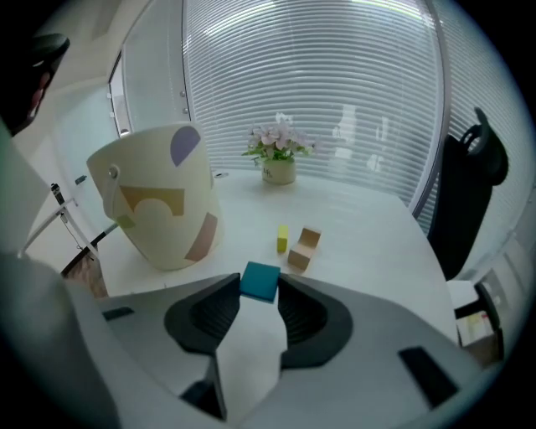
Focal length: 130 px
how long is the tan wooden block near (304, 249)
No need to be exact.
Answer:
Roughly 6 cm
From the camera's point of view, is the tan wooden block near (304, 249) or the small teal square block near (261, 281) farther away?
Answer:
The tan wooden block
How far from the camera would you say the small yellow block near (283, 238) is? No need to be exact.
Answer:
Roughly 18 cm
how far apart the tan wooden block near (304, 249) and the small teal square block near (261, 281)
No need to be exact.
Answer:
Roughly 9 cm
